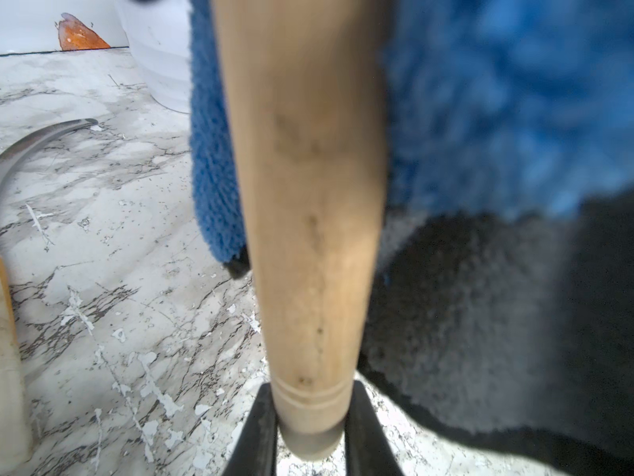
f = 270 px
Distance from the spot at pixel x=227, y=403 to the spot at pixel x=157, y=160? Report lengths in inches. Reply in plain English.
Measured point to point, the spot at pixel x=157, y=160 and the spot at pixel x=227, y=403 are 8.9 in apart.

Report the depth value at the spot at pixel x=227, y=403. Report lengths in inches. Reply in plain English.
From the viewpoint of this photo, the spot at pixel x=227, y=403 is 6.8 in away.

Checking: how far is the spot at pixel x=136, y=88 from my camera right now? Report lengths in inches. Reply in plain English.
The spot at pixel x=136, y=88 is at a depth of 12.5 in.

